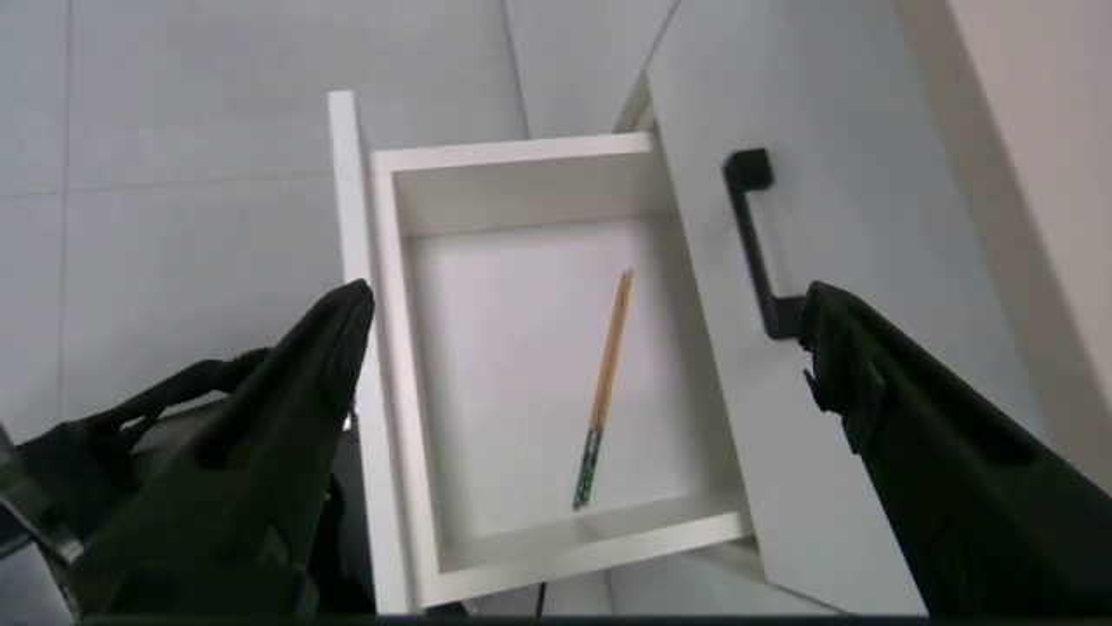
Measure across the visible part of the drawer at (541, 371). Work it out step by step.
Physical size ≈ 32.7 cm
Opposite edges: (515, 143), (565, 575)
Apparent size = √((565 − 515)² + (575 − 143)²) = 435 px
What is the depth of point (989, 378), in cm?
18.8
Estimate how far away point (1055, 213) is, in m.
0.161
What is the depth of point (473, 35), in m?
1.025
